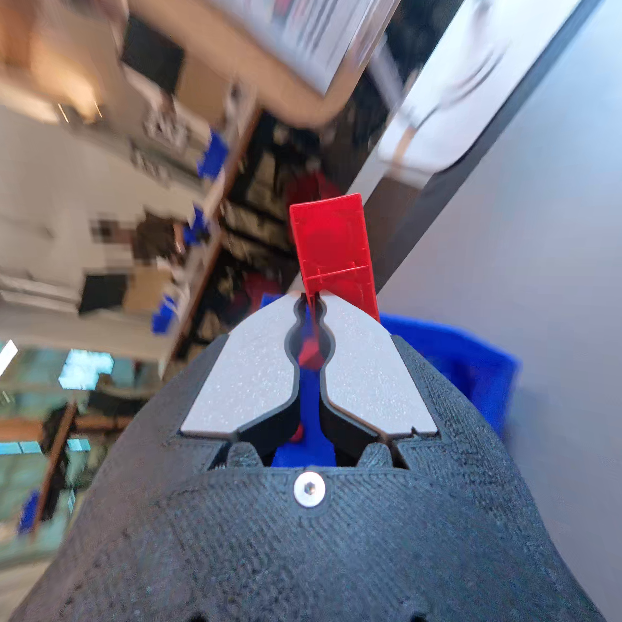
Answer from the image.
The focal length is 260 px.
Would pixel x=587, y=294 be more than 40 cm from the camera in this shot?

no

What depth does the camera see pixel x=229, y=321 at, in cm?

206.7 cm

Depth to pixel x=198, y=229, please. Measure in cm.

162.4 cm

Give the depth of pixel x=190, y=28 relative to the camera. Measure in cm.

21.2 cm

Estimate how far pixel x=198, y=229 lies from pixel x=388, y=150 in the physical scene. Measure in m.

1.500 m

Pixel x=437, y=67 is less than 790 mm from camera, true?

yes

